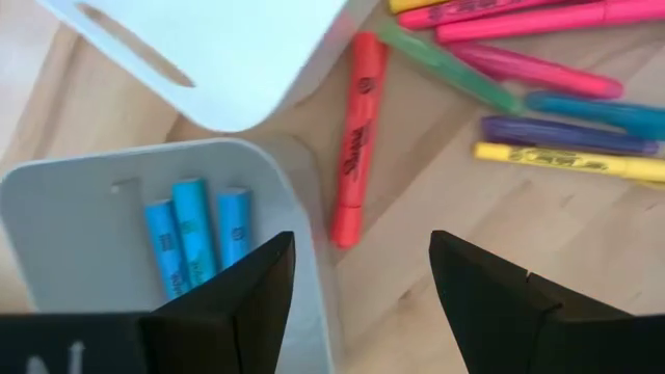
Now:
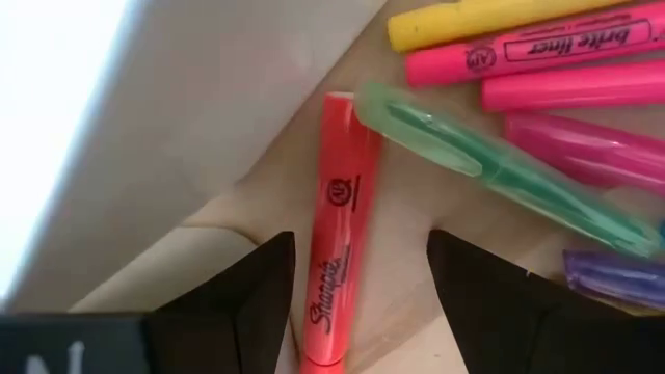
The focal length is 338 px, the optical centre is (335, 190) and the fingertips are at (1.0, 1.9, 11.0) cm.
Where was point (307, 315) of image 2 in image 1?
[341, 172]
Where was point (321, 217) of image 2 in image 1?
[353, 101]
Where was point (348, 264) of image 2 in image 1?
[368, 132]
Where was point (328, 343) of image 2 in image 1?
[355, 189]
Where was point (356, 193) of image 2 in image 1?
[373, 86]
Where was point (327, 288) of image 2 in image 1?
[356, 147]
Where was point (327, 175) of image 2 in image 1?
[358, 76]
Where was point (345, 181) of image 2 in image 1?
[368, 78]
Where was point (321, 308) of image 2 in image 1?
[351, 162]
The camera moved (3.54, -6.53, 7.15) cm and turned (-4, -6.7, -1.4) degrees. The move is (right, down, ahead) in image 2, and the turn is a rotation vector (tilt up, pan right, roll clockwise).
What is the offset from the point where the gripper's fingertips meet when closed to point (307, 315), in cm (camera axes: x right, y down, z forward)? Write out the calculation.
In image 1: (341, 172)
Lens distortion: small
Corrected for the turn = (341, 172) rotated by (4, 6.7, 1.4) degrees = (382, 149)
Disparity in y = 149 − 315 = -166 px
Pixels from centre = 149 − 190 = -41 px
Depth = (focal length × move down − pixels from centre × move ahead) ÷ disparity = (338 × (-6.53) − (-41) × 7.15) ÷ (-166) = (-2207.14 − (-293.15)) ÷ (-166) = -1913.99 ÷ (-166) = 11.5 cm
Right of the camera = (x − centre x) × depth ÷ focal length = (307 − 335) × 11.5 ÷ 338 = -1.0 cm
Down from the camera = (y − centre y) × depth ÷ focal length = (315 − 190) × 11.5 ÷ 338 = 4.3 cm
From the fingertips = (right, down, depth) − fingertips = (-1.0, 4.3, 11.5) − (1.0, 1.9, 11.0) = (-2.0, 2.4, 0.5) cm
Between the fingers? no
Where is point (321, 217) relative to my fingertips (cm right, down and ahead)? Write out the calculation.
In image 1: (353, 101)
Lens distortion: small
Corrected for the turn = (353, 101) rotated by (4, 6.7, 1.4) degrees = (396, 75)
Disparity in y = 75 − 217 = -142 px
Pixels from centre = 75 − 190 = -115 px
Depth = (focal length × move down − pixels from centre × move ahead) ÷ disparity = (338 × (-6.53) − (-115) × 7.15) ÷ (-142) = (-2207.14 − (-822.25)) ÷ (-142) = -1384.89 ÷ (-142) = 9.8 cm
Right of the camera = (x − centre x) × depth ÷ focal length = (321 − 335) × 9.8 ÷ 338 = -0.4 cm
Down from the camera = (y − centre y) × depth ÷ focal length = (217 − 190) × 9.8 ÷ 338 = 0.8 cm
From the fingertips = (right, down, depth) − fingertips = (-0.4, 0.8, 9.8) − (1.0, 1.9, 11.0) = (-1.4, -1.1, -1.2) cm
Between the fingers? maybe
